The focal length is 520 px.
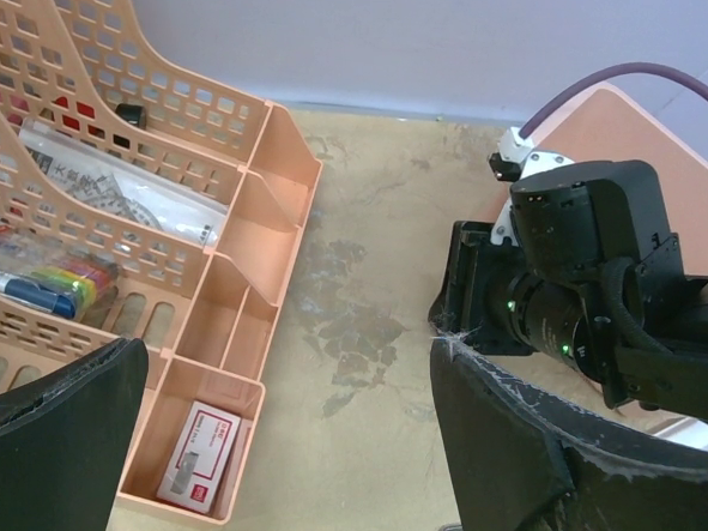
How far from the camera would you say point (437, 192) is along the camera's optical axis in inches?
23.16

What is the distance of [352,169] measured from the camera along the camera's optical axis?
559 mm

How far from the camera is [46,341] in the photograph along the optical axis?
1.084 feet

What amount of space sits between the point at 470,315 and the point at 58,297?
0.280m

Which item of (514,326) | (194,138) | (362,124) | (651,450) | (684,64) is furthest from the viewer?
(684,64)

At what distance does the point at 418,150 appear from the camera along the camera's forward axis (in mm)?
611

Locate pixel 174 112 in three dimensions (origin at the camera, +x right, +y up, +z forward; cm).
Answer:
(-16.7, 14.2, 46.2)

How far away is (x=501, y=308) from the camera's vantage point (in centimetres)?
36.7

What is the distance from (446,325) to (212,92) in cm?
28.0

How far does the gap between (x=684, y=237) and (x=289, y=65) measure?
1.504 feet

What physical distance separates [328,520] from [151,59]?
39.6 centimetres

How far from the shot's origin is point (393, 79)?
1.989ft

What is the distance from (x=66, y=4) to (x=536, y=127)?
1.308ft

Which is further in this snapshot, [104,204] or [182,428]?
[104,204]

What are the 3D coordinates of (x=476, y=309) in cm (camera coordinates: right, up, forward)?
(9.0, -3.3, 38.9)

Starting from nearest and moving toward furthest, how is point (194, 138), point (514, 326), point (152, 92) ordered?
point (514, 326) < point (152, 92) < point (194, 138)

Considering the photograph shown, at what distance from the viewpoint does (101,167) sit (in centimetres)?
39.4

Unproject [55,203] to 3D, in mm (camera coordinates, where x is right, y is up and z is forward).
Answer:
(-205, 43, 336)

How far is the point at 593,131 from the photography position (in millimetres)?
560

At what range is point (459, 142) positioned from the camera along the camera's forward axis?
2.110 ft

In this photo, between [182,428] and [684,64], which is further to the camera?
[684,64]

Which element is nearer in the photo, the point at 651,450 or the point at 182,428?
the point at 651,450

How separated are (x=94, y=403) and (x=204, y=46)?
47.5 centimetres
